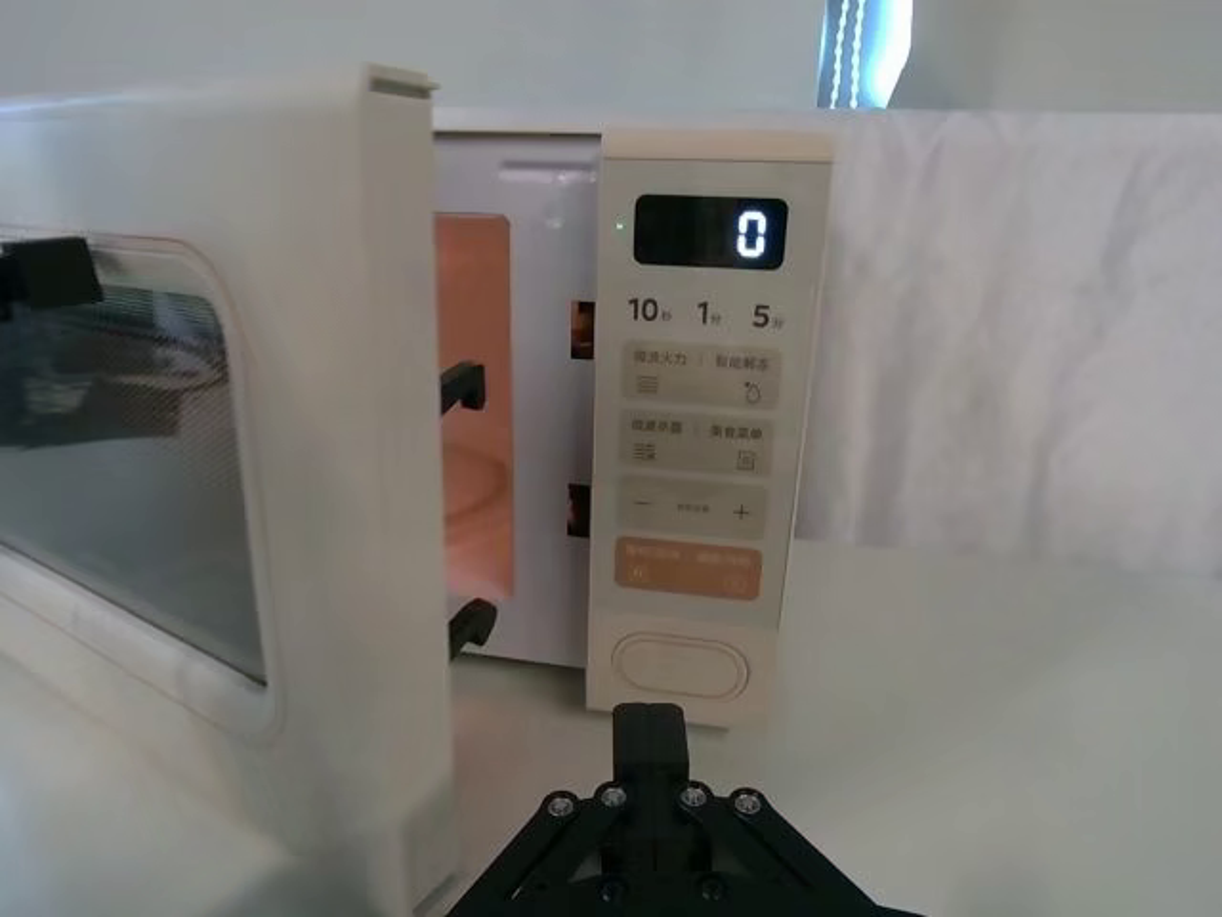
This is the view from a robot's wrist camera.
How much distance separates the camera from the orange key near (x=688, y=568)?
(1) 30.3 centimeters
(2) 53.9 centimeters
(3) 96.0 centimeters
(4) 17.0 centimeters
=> (1)
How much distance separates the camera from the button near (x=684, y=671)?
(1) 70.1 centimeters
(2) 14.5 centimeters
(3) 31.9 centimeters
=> (3)
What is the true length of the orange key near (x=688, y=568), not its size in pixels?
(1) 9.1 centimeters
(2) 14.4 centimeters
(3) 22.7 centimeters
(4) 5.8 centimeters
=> (4)
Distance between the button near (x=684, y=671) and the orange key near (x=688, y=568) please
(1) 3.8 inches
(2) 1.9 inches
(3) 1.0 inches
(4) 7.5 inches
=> (2)
